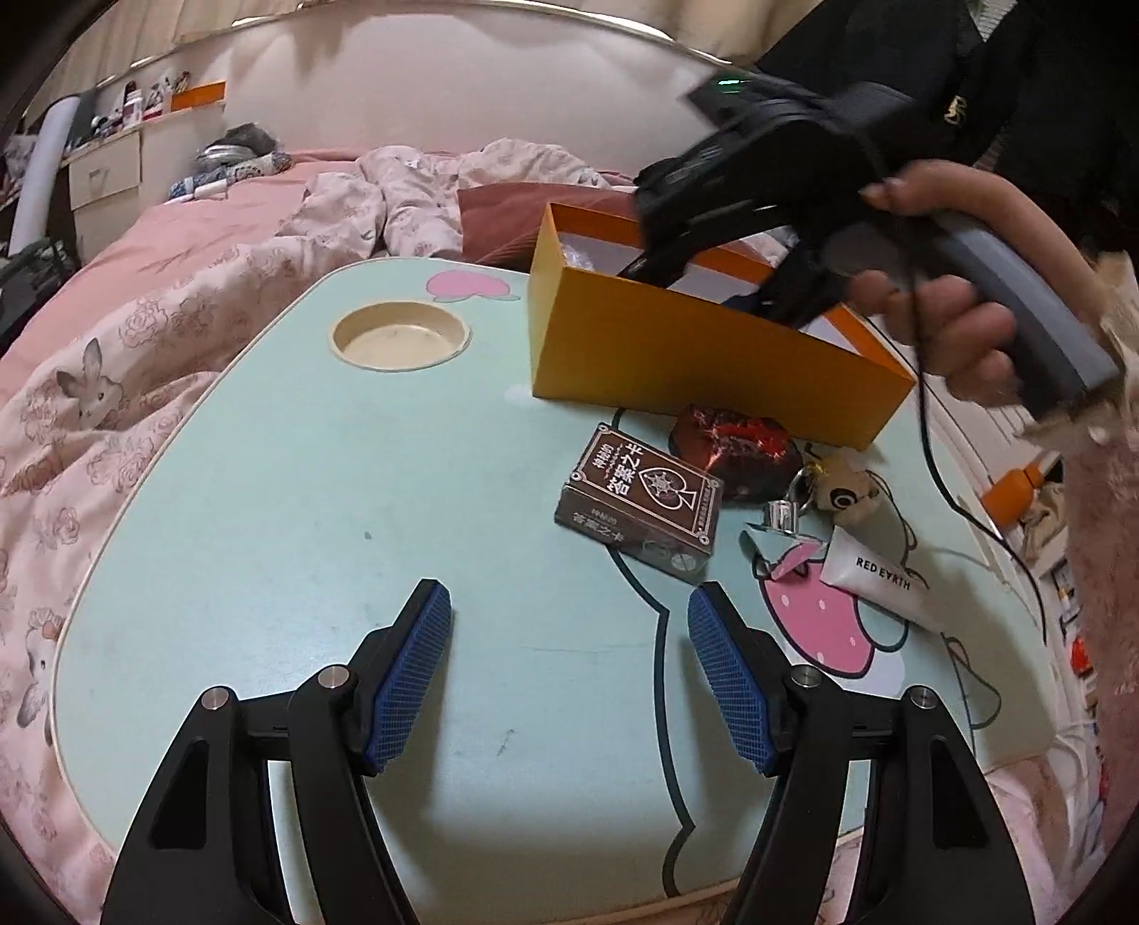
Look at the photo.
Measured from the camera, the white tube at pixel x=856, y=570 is 0.16 metres away.
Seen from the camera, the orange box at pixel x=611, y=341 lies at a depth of 0.19 metres.
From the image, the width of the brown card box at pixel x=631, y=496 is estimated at 0.05 metres.
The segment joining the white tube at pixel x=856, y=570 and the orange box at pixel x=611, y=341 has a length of 0.15 metres.
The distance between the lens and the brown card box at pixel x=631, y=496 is 0.15 metres.
